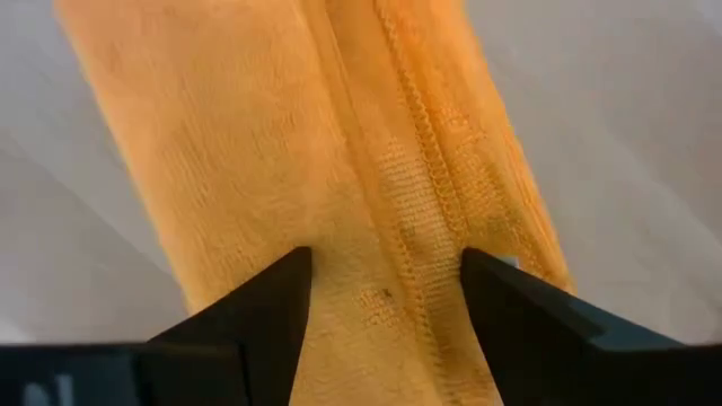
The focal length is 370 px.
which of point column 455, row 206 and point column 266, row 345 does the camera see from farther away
Point column 455, row 206
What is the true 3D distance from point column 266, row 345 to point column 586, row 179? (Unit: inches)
4.6 in
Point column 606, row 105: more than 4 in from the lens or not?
Yes
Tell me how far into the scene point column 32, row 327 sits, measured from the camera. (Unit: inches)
4.8 in
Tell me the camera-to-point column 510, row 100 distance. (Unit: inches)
4.8 in
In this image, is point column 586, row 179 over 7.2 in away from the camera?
No
